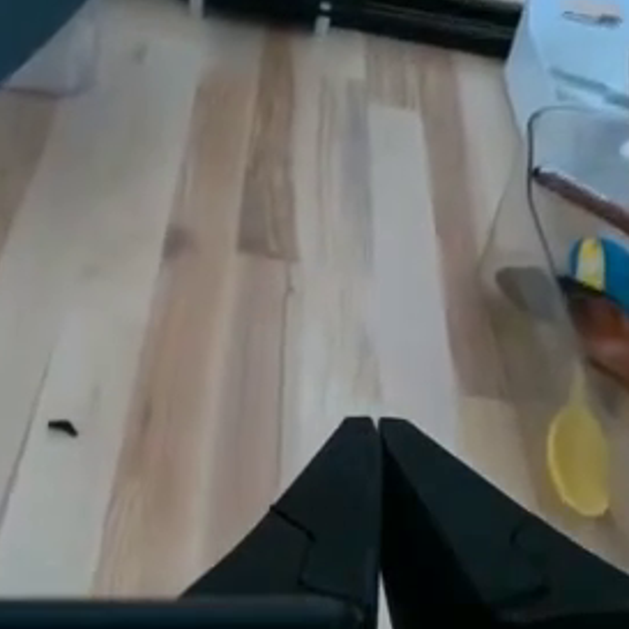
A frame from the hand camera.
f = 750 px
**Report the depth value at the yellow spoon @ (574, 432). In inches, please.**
The yellow spoon @ (574, 432) sits about 15.7 in away.

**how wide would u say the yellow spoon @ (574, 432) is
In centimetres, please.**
3.3 cm wide.

